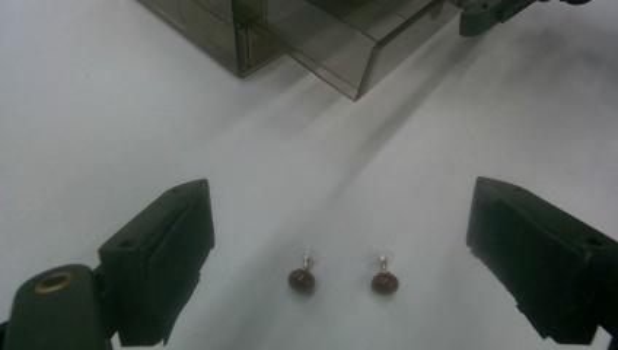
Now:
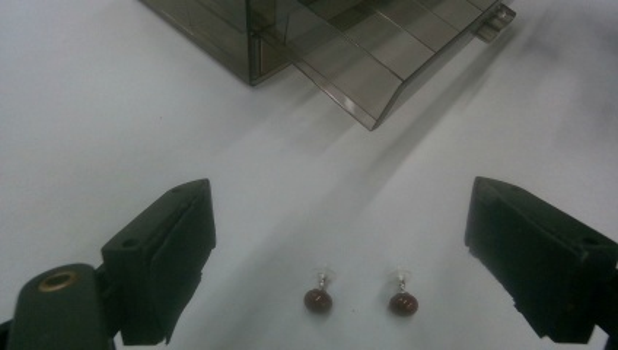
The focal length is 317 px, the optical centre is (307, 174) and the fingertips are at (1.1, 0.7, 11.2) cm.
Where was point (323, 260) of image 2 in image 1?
[309, 243]
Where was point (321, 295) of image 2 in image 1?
[304, 274]
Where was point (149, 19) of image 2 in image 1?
[142, 15]
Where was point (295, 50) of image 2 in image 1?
[279, 35]
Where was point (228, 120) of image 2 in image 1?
[218, 111]
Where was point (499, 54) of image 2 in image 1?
[480, 42]
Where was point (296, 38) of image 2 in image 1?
[278, 22]
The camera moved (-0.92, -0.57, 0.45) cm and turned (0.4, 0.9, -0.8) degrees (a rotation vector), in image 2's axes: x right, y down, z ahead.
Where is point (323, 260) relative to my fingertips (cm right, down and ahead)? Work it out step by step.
Same point in image 1: (309, 243)
Lens distortion: small
Without the rotation = (309, 243) rotated by (-0.4, -0.9, 0.8) degrees = (303, 245)
Disparity in x = 303 - 323 = -20 px
Pixels from centre = 303 - 307 = -4 px
Depth = (focal length * move right - pixels from centre * move ahead) / disparity = (317 * (-0.92) - (-4) * 0.45) / (-20) = (-291.64 - (-1.8)) / (-20) = -289.84 / (-20) = 14.5 cm
Right of the camera = (x - centre x) * depth / focal length = (323 - 307) * 14.5 / 317 = 0.7 cm
Down from the camera = (y - centre y) * depth / focal length = (260 - 174) * 14.5 / 317 = 3.9 cm
From the fingertips = (right, down, depth) - fingertips = (0.7, 3.9, 14.5) - (1.1, 0.7, 11.2) = (-0.4, 3.2, 3.3) cm
Would closing now pinch that exact spot? no
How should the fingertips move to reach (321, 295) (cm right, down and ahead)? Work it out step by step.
Same point in image 1: (304, 274)
Lens distortion: small
Without the rotation = (304, 274) rotated by (-0.4, -0.9, 0.8) degrees = (298, 276)
Disparity in x = 298 - 321 = -23 px
Pixels from centre = 298 - 307 = -9 px
Depth = (focal length * move right - pixels from centre * move ahead) / disparity = (317 * (-0.92) - (-9) * 0.45) / (-23) = (-291.64 - (-4.05)) / (-23) = -287.59 / (-23) = 12.5 cm
Right of the camera = (x - centre x) * depth / focal length = (321 - 307) * 12.5 / 317 = 0.6 cm
Down from the camera = (y - centre y) * depth / focal length = (295 - 174) * 12.5 / 317 = 4.8 cm
From the fingertips = (right, down, depth) - fingertips = (0.6, 4.8, 12.5) - (1.1, 0.7, 11.2) = (-0.5, 4.1, 1.3) cm
Would closing now pinch that exact spot? no
